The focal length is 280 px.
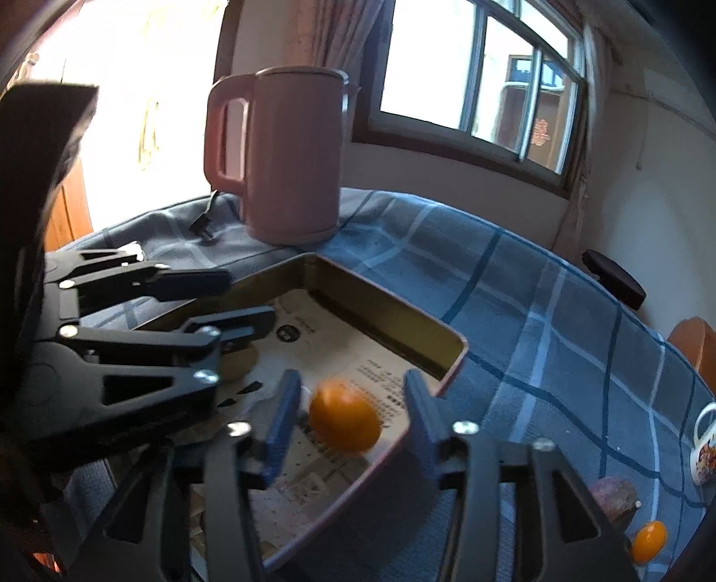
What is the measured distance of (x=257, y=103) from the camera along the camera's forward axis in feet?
0.80

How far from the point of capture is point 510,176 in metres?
1.29

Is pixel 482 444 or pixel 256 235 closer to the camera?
pixel 482 444

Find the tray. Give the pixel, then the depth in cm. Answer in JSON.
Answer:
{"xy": [394, 323], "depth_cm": 20.0}

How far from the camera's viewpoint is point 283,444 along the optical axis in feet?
0.25

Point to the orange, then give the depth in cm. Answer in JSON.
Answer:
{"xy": [343, 421], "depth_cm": 12.1}

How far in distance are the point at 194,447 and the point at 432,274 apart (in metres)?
0.29

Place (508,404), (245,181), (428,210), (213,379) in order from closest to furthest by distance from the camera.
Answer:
(213,379) < (508,404) < (245,181) < (428,210)

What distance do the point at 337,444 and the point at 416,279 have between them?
8.49 inches

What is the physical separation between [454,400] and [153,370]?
18.2 centimetres

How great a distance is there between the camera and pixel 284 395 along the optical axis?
95mm

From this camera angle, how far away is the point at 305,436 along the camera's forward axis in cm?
14.5

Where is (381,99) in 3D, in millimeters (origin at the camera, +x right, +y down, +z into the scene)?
(133, -855, 887)

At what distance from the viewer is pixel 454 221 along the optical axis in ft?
1.13

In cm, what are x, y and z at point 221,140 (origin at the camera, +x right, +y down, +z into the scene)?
(-16.6, -21.5, 27.8)

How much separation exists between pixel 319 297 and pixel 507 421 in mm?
187

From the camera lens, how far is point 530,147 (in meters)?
1.34

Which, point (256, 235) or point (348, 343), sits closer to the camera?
point (348, 343)

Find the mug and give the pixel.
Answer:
(705, 452)

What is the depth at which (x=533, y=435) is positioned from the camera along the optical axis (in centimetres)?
15.0
